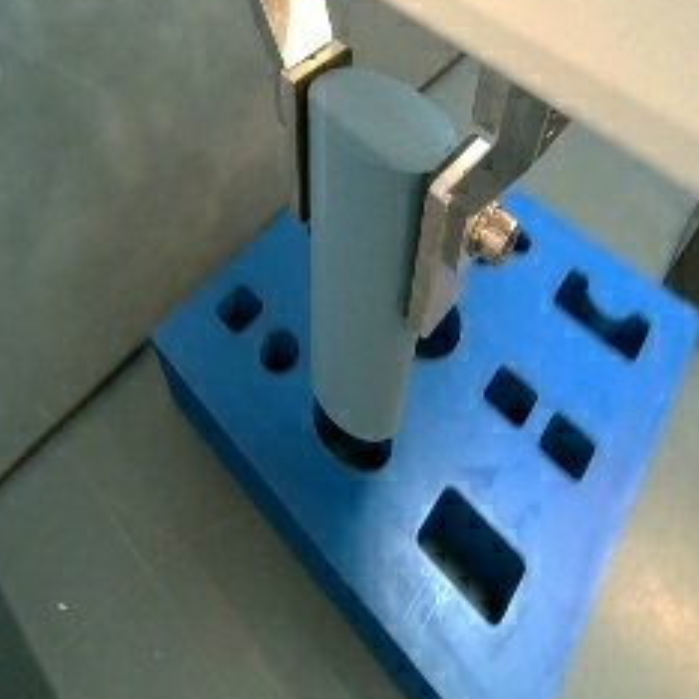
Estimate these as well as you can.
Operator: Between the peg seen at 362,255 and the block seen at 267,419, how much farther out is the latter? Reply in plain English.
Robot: It's 105 millimetres farther away.
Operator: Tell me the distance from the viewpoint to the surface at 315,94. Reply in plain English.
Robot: It's about 123 millimetres away.
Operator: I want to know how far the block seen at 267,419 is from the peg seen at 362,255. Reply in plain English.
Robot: About 123 millimetres.
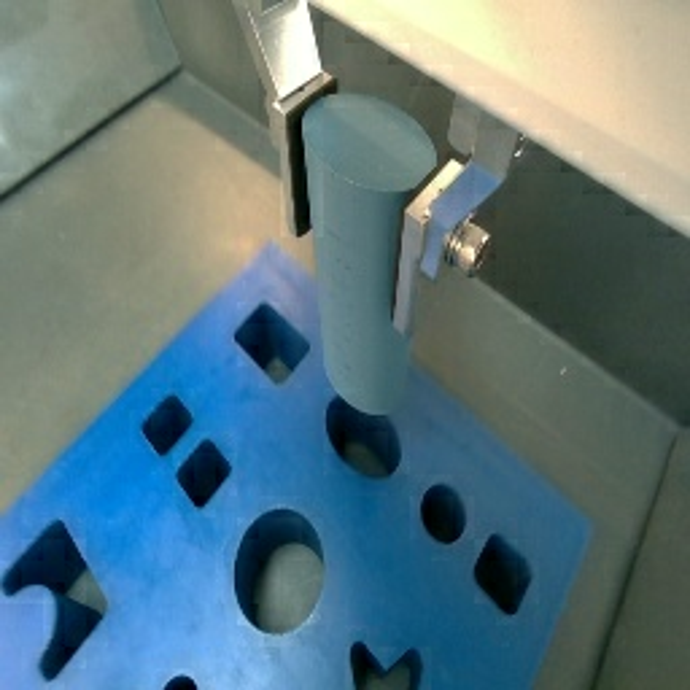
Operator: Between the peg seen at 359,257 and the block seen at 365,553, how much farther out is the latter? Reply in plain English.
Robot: It's 78 millimetres farther away.
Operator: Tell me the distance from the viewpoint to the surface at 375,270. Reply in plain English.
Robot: It's about 125 millimetres away.
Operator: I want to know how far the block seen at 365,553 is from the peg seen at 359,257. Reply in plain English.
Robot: About 123 millimetres.
